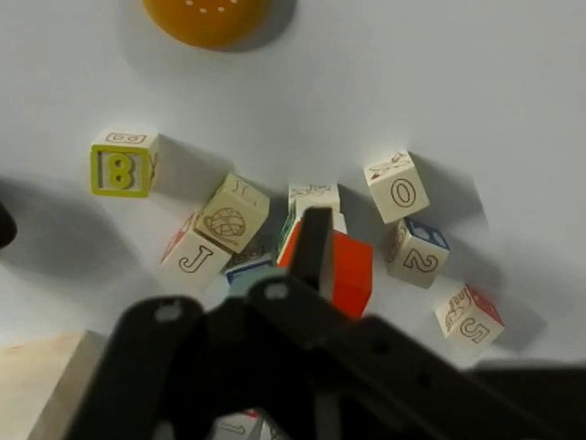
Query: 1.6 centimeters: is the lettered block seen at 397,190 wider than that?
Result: Yes
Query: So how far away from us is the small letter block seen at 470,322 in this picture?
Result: 40.6 centimeters
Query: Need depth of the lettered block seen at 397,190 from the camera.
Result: 37.0 centimeters
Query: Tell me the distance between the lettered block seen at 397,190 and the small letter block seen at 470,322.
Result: 10.9 centimeters
